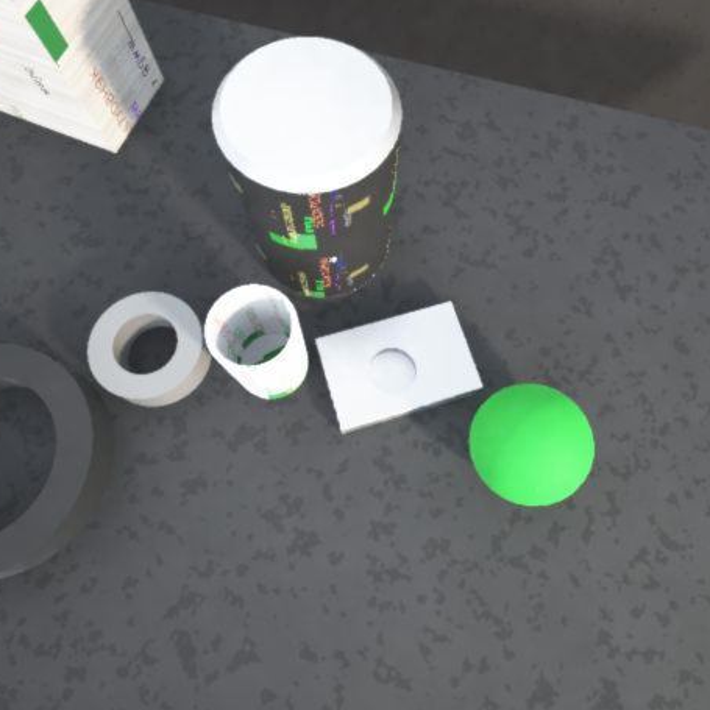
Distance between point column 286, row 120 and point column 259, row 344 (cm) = 12cm
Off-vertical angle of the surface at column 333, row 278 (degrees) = 0°
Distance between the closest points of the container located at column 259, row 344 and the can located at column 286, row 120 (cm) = 2cm
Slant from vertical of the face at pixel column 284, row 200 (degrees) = 0°
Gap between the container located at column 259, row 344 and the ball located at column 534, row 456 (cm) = 9cm
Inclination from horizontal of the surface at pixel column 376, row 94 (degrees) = 0°
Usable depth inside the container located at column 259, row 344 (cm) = 6cm
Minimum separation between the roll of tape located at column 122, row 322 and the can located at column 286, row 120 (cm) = 5cm
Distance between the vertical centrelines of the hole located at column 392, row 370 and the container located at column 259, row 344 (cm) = 6cm
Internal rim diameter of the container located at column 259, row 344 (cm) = 3cm
